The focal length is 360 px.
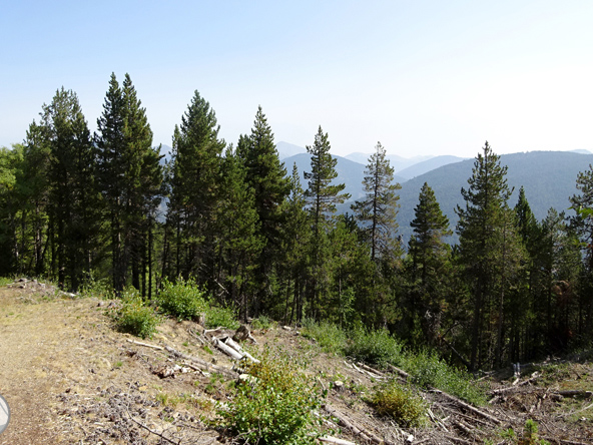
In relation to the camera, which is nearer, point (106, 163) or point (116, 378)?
point (116, 378)

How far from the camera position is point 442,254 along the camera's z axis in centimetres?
2923

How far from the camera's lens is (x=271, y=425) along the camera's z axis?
499 centimetres

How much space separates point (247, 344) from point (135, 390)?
16.4 ft

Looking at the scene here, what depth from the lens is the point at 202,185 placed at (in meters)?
22.1

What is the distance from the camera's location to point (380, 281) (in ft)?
93.9

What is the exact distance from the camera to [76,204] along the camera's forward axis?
79.9 ft

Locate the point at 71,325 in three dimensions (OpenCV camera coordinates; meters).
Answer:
(-5.74, 2.62, 8.91)

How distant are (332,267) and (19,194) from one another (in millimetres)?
22558

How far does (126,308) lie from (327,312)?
24.0m

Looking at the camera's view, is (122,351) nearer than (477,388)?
Yes

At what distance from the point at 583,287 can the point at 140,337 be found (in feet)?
126

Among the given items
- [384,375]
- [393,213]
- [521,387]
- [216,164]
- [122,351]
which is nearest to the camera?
[122,351]

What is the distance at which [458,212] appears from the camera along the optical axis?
2888 centimetres

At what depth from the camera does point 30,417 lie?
4.96 m

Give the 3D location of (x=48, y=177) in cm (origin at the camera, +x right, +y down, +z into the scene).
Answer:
(-1745, -313, 2451)

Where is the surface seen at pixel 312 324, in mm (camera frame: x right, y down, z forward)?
(697, 4639, 16264)

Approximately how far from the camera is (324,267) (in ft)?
82.2

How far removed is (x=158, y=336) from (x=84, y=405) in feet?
12.6

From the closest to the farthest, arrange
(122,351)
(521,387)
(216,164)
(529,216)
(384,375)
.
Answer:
(122,351) < (384,375) < (521,387) < (216,164) < (529,216)

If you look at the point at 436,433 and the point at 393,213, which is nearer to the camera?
the point at 436,433

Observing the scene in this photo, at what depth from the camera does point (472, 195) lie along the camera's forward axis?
26307 millimetres

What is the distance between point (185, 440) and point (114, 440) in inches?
37.4
